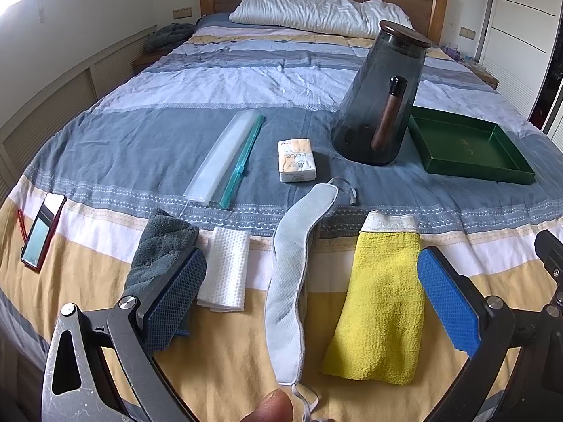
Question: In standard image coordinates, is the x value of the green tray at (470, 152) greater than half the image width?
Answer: yes

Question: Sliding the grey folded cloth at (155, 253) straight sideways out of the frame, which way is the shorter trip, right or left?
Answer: left

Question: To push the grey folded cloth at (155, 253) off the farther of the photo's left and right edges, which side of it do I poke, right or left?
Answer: left

